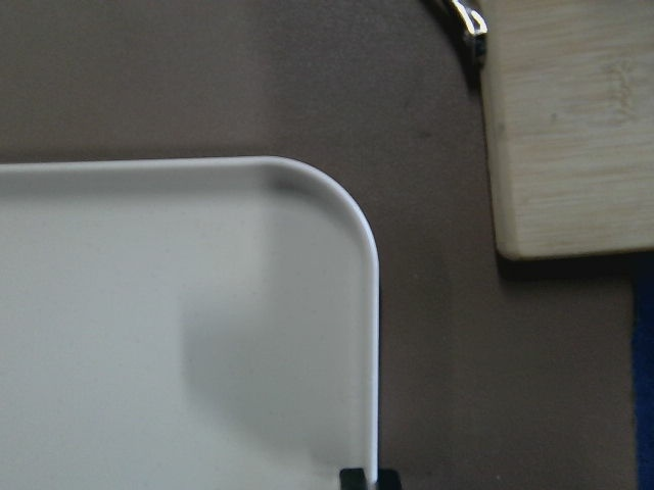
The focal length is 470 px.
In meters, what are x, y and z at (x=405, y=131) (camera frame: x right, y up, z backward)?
(0.024, 0.035, -0.147)

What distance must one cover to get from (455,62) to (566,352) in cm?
9.5

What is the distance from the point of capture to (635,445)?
14.3cm

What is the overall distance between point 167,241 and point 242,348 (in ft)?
0.15

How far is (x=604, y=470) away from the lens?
145mm

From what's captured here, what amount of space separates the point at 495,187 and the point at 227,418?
0.11m

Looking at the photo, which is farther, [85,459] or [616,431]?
[85,459]

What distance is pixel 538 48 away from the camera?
0.429 feet

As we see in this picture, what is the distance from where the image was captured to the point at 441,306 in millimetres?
149

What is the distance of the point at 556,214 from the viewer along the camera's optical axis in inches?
5.23

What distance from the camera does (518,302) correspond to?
14.5cm

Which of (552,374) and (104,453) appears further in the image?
(104,453)

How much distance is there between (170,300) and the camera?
161 mm

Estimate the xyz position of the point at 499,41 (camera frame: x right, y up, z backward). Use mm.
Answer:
(48, 57, -132)

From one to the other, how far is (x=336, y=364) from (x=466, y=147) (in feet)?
0.26

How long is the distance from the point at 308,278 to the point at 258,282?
17 mm

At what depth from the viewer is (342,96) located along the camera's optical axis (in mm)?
149

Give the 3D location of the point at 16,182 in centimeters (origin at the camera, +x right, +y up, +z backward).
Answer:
(-10.8, 2.1, -16.4)

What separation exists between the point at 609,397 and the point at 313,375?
91 millimetres

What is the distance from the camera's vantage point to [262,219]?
0.513 feet
